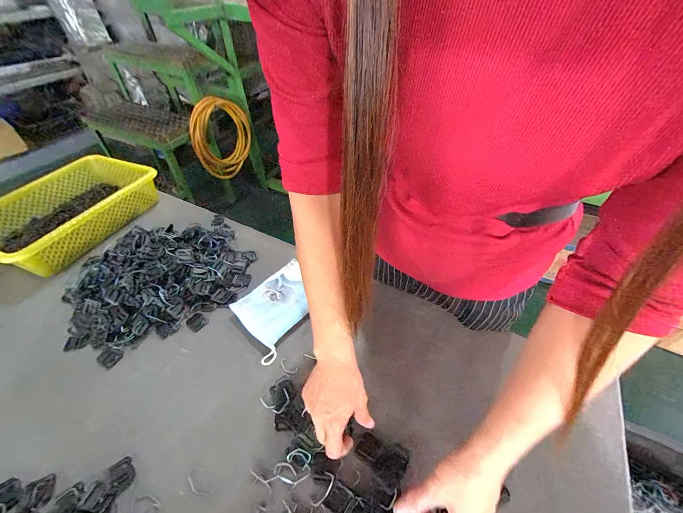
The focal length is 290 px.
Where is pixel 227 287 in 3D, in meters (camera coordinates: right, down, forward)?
(-0.230, 0.062, 0.583)

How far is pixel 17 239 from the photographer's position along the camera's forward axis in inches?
26.89

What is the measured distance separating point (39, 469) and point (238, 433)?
0.253 meters

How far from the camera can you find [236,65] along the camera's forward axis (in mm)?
1488

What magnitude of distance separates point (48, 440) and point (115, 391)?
8.6 centimetres

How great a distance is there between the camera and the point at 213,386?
46.4 cm

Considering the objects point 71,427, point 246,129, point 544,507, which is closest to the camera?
point 544,507

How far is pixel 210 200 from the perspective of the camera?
158.4 cm

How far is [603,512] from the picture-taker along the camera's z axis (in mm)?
349

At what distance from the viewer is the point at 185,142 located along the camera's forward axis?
4.546 ft

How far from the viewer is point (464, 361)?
480 millimetres

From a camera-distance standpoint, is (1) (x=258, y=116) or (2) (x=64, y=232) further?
(1) (x=258, y=116)

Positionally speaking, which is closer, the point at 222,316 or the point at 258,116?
the point at 222,316

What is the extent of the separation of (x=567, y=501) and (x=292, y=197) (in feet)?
1.648

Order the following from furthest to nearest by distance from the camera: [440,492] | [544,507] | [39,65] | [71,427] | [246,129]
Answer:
[39,65] > [246,129] > [71,427] > [544,507] > [440,492]

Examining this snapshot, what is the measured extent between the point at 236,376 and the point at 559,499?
469 mm

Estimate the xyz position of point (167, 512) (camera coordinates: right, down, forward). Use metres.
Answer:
(-0.210, 0.308, 0.349)

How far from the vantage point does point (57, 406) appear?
431 mm

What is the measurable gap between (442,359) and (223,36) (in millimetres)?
1704

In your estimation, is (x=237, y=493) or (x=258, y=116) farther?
(x=258, y=116)

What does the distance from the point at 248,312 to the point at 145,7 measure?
84.90 inches

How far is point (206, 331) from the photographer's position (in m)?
0.527

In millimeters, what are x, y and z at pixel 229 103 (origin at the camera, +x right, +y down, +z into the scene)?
(-583, -798, 1512)
